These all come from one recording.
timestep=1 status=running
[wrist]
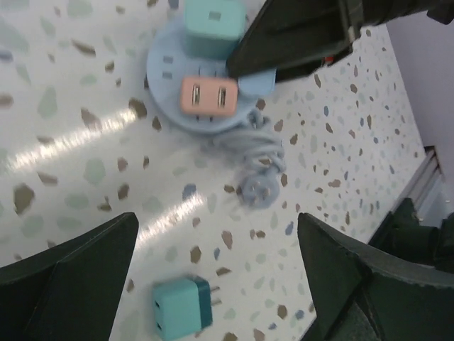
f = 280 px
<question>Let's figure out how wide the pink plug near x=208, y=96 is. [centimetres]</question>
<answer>2.6 centimetres</answer>
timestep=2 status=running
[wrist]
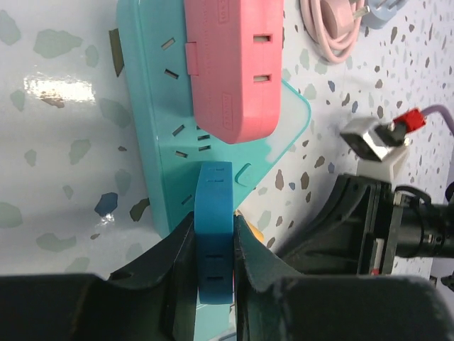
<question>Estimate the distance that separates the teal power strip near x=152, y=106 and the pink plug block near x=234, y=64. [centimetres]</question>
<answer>5.2 centimetres</answer>
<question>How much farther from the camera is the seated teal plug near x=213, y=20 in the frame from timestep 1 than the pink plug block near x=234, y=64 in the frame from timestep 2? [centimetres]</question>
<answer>8.7 centimetres</answer>
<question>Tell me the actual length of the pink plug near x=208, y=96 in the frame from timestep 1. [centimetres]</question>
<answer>3.9 centimetres</answer>
